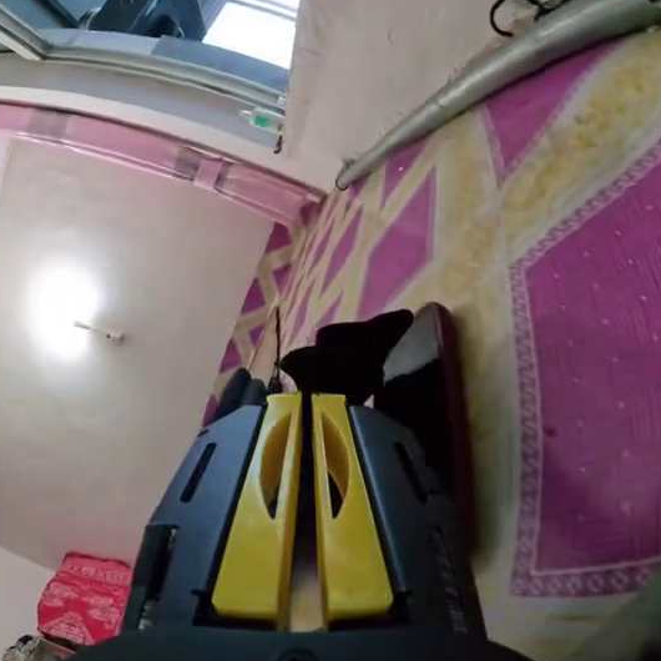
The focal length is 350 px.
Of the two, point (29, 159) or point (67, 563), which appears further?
point (67, 563)

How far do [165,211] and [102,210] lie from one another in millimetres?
410

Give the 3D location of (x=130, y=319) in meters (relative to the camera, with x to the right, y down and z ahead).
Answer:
(-1.313, -0.111, 2.117)

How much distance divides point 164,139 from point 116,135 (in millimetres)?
251

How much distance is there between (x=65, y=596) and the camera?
2.03 metres

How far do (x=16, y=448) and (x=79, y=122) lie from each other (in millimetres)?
2563

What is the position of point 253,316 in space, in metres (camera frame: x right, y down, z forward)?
(-0.491, -0.100, 2.246)

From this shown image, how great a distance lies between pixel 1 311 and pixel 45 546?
2.50 metres

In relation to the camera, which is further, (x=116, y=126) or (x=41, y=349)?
(x=41, y=349)

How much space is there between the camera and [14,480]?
7.159 ft

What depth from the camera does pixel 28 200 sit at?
1.73m

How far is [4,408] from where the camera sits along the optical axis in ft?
6.63

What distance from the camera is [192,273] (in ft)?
7.02

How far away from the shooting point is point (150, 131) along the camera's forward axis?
58.31 inches

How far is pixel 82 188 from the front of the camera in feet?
5.97

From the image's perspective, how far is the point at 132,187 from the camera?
6.243 ft

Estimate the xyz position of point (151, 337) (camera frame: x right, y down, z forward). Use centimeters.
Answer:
(-119.1, 1.2, 218.1)

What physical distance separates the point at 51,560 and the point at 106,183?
3710mm

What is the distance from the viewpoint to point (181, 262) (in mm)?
2106

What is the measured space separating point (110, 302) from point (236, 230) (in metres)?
0.95
